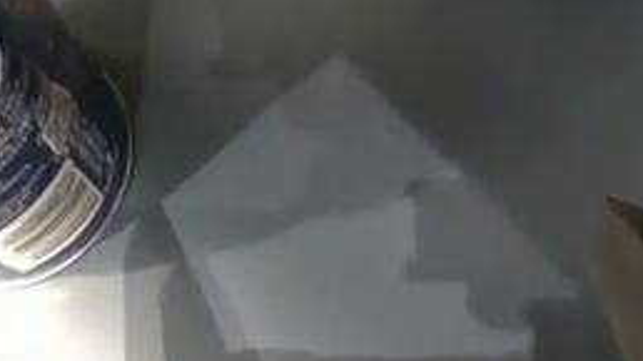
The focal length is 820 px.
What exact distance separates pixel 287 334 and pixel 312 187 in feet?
0.121

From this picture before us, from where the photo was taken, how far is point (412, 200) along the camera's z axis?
0.201 m

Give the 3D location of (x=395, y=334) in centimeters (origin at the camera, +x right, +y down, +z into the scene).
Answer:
(1.7, 3.6, 19.1)

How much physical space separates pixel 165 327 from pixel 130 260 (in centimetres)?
1.9

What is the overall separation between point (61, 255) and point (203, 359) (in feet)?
0.140

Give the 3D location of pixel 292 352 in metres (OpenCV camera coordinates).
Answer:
(-0.007, 0.041, 0.189)

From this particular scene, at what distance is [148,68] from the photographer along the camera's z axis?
212mm

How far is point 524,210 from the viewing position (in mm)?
201

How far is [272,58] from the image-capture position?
0.697ft

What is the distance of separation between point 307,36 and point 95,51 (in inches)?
2.21

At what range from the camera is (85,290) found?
0.639 ft

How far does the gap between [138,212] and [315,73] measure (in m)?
0.057

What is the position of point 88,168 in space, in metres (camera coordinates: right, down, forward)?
(-0.052, -0.003, 0.175)

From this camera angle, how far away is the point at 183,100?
0.209m

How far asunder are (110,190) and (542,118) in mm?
107

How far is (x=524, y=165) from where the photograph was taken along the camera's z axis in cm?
20.5

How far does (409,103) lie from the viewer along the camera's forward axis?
0.209 m

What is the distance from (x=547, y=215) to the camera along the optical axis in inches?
7.91
